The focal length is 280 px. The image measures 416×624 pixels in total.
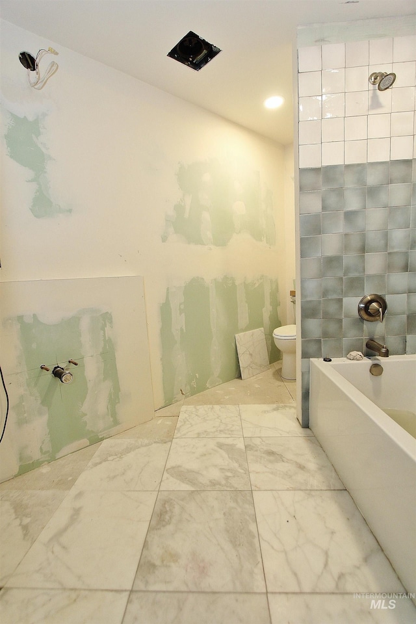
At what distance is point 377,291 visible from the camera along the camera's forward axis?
67.2 inches

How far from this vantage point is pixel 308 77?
157 cm

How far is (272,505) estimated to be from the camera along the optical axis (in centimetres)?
123

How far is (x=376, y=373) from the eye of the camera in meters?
1.64

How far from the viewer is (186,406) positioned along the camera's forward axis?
7.12 ft

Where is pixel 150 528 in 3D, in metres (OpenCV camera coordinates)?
(-0.24, 0.90, 1.15)

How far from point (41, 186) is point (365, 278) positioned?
1.99m

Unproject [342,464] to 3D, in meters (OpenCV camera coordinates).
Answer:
(0.66, 0.74, 1.34)

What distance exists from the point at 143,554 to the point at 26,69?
239 centimetres

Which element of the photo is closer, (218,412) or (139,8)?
(139,8)

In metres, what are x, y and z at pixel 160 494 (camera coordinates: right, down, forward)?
(-0.23, 0.88, 1.32)

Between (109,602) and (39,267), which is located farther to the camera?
(39,267)

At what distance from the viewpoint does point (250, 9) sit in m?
1.45

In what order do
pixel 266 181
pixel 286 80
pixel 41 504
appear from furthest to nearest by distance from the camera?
pixel 266 181
pixel 286 80
pixel 41 504

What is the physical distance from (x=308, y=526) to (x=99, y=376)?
1379 millimetres

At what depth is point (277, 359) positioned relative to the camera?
3125 millimetres

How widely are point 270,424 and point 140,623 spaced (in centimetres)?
122

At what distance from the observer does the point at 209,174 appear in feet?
7.77

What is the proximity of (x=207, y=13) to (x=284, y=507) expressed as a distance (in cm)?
248

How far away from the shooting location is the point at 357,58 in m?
1.55

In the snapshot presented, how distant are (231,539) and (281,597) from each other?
0.24 m

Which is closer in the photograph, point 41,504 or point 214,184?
point 41,504

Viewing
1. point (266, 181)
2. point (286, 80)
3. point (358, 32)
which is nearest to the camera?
point (358, 32)
